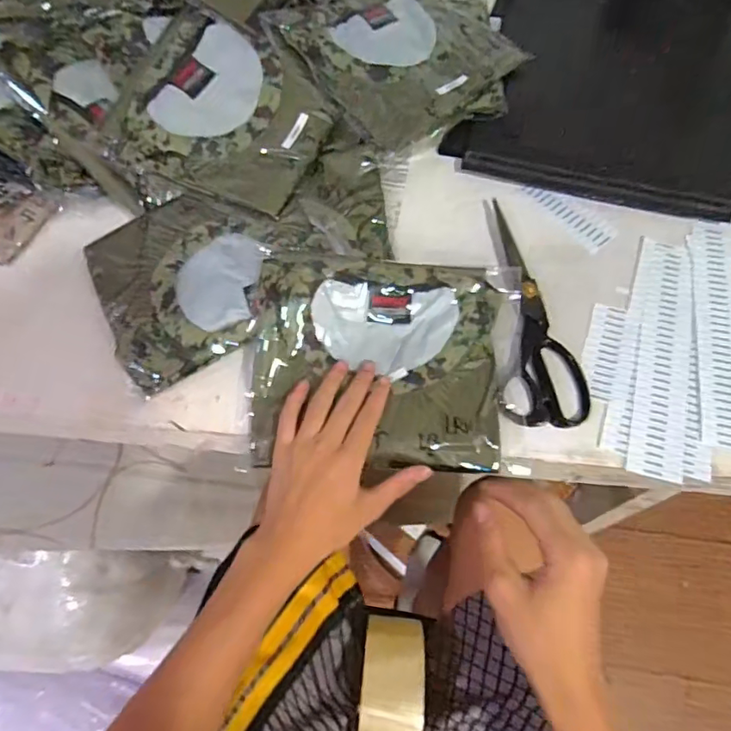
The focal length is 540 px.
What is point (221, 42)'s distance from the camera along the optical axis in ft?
1.806

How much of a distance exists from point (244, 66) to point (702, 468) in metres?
0.569

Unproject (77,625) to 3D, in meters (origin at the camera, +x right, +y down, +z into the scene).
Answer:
(-0.448, 0.405, 0.838)

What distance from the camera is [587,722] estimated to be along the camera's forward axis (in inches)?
12.54

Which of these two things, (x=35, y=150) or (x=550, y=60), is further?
(x=550, y=60)

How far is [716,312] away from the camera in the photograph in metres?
0.498

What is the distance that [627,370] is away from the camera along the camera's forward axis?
18.89 inches

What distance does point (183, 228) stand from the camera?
1.728ft

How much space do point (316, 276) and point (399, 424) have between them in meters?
0.151

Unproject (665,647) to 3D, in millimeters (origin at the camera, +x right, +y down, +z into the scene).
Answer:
(671, 629, 1184)

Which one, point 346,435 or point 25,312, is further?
point 25,312

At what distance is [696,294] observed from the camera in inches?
20.06

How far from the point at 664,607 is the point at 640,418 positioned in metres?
0.993

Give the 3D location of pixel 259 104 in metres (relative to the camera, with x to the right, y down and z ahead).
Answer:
(-0.108, -0.266, 0.554)

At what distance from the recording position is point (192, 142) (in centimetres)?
54.0

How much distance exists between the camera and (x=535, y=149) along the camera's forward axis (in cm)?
59.9

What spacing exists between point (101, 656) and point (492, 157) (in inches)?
36.93

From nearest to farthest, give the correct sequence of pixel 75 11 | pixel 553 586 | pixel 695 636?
pixel 553 586 < pixel 75 11 < pixel 695 636

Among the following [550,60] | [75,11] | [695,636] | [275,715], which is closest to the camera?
[275,715]

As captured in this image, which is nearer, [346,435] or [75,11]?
[346,435]

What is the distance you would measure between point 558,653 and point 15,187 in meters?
0.643

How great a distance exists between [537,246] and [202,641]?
45.9 centimetres

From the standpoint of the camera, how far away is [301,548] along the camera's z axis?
0.403 m
